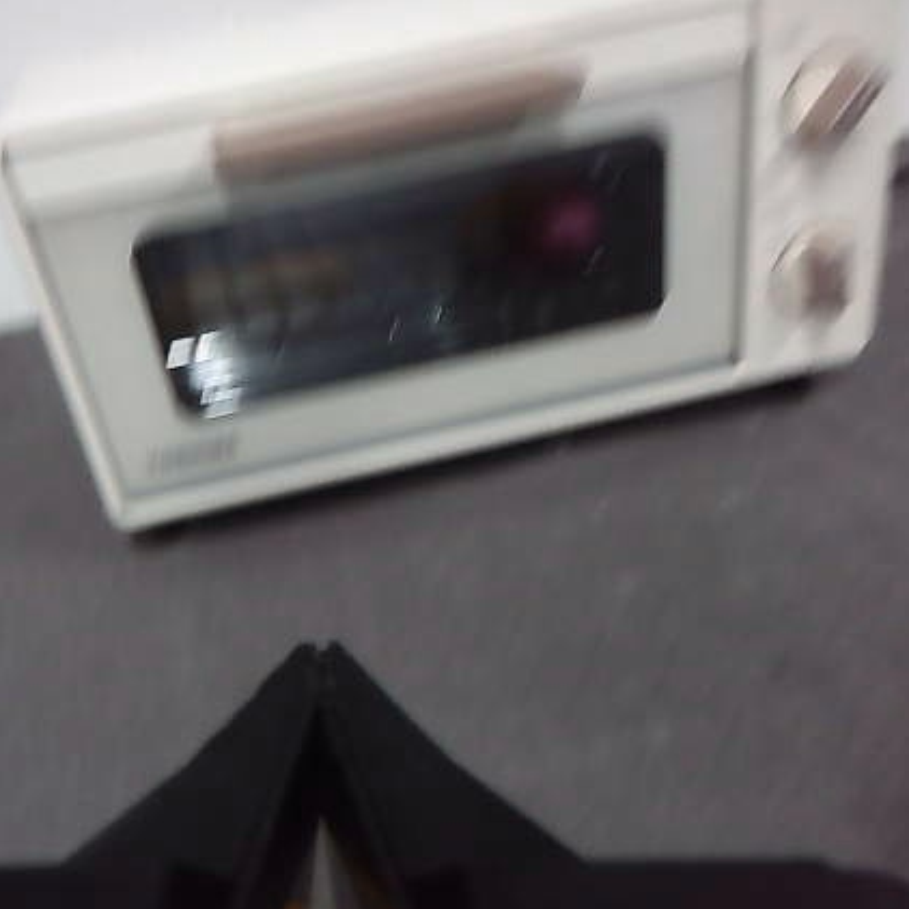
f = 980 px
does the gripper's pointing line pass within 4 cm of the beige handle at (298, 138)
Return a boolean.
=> false
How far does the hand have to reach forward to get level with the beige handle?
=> Measured along the approach axis, the fingertips are short of the beige handle by 26.6 cm.
